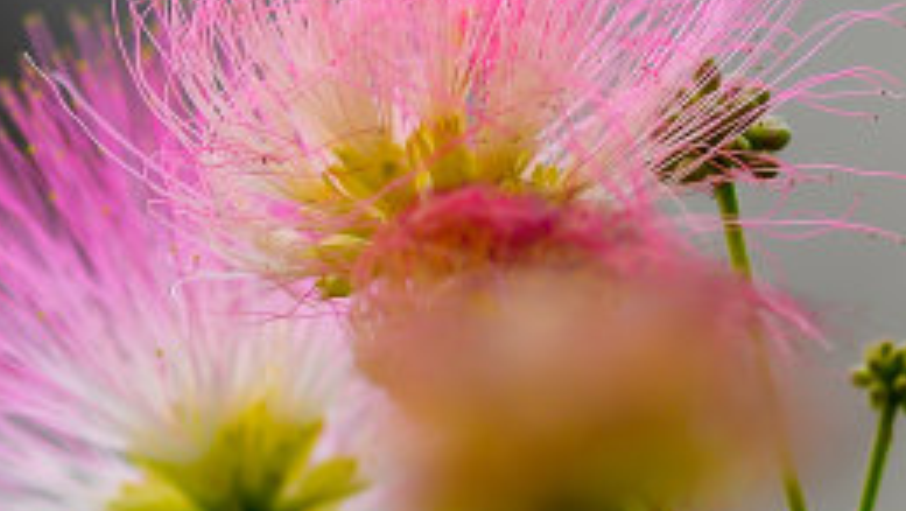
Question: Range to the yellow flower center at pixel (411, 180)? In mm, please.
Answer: 204 millimetres

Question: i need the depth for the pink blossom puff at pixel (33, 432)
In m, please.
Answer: 0.22 metres

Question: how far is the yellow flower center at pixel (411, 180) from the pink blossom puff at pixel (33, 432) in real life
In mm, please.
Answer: 34 millimetres

